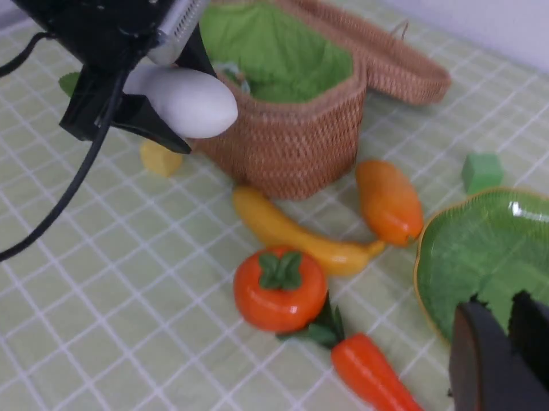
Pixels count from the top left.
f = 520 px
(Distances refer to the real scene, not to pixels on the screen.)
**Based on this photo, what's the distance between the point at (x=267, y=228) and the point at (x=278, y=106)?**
Around 12.9 cm

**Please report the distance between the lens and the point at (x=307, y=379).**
Around 46.8 cm

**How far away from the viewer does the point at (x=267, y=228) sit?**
Around 55.5 cm

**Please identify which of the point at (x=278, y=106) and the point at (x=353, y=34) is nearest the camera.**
The point at (x=278, y=106)

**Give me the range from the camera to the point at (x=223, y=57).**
Around 71.2 cm

